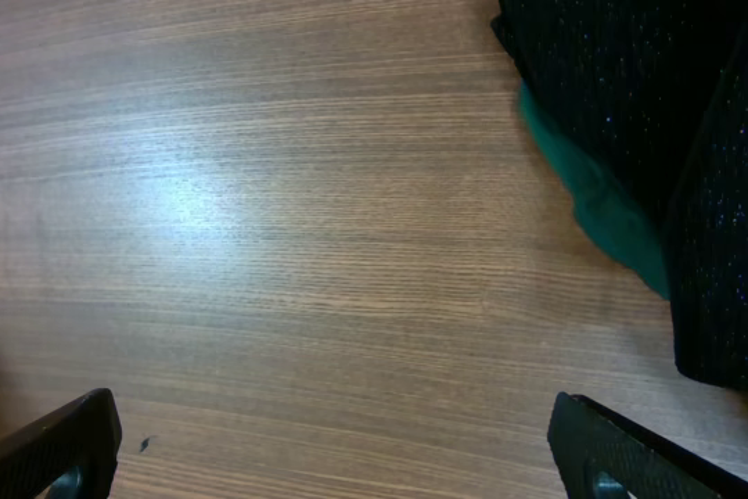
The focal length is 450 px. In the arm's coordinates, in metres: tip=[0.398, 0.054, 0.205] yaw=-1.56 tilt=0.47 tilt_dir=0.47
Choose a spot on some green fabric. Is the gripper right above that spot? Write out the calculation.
Green fabric: at (612, 219)
Going straight down, the gripper lands at: (415, 296)
Offset right in the picture ≈ 0.117 m
Offset up in the picture ≈ 0.051 m
Picture right, in the arm's axes = (cos(yaw), sin(yaw)) = (cos(-1.56), sin(-1.56)) = (0.011, -1.000)
Picture up, in the arm's axes = (-sin(yaw), cos(yaw)) = (1.000, 0.011)
Move = offset right * picture right + offset up * picture up = 0.117 * (0.011, -1.000) + 0.051 * (1.000, 0.011) = (0.052, -0.116) m
New position = tip + move = (0.398, 0.054) + (0.052, -0.116) = (0.450, -0.062) m
Distance to move = sqrt(0.052^2 + (-0.116)^2) = 0.127 m
Lined up (within 0.02 m)? 0.127 >= 0.02, so no
